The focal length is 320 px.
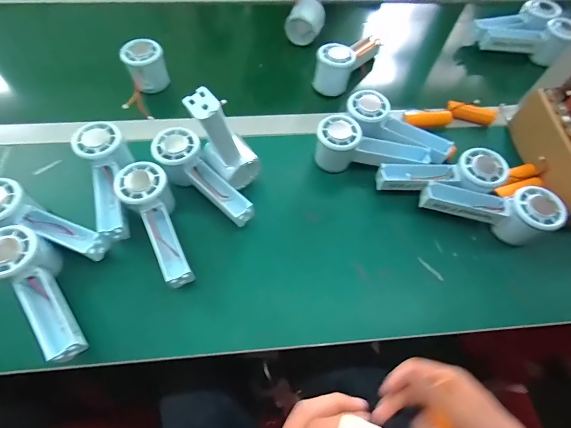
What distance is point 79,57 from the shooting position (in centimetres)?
97.7

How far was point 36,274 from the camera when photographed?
340 mm

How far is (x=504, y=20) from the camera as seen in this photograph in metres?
0.579

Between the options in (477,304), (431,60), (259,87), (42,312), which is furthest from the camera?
(259,87)

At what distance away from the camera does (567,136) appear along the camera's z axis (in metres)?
0.409

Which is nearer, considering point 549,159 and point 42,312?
point 42,312

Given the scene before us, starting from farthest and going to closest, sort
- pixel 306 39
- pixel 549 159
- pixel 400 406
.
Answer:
pixel 306 39 > pixel 549 159 > pixel 400 406

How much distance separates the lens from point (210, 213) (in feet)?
1.431

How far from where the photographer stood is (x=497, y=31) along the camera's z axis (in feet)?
1.878

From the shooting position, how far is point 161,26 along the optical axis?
3.329 ft

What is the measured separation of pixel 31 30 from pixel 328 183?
1.006 meters

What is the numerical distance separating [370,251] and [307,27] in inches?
16.22

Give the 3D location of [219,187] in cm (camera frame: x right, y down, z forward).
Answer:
(-8.5, -3.4, 41.5)

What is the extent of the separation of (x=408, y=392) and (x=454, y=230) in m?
0.217

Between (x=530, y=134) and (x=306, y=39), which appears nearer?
(x=530, y=134)

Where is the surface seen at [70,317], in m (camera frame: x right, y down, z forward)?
(-0.228, 0.110, 0.341)

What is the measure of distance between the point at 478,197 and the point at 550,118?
6.14 inches

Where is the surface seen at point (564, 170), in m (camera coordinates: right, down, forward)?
(0.355, -0.055, 0.408)

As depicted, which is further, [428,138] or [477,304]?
[428,138]

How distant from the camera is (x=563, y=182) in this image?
0.413 m

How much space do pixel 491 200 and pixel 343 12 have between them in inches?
29.31

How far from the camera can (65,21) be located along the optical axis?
90.2 centimetres

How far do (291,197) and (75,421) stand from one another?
2.318ft
